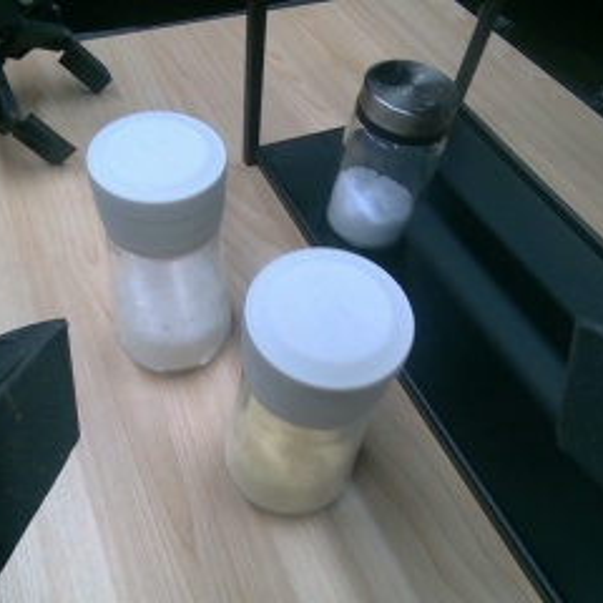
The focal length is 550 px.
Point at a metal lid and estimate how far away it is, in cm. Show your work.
Pixel: (408, 101)
Edges: (365, 82), (450, 119)
Span in the image = √((450 - 365)² + (119 - 82)²) = 93 px
Actual span ≈ 4.9 cm
Distance = focal length × actual span / span in the image = 550 × 4.9 / 93 = 29.0 cm
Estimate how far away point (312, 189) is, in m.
0.392
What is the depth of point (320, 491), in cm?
24.4
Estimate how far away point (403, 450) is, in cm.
29.3
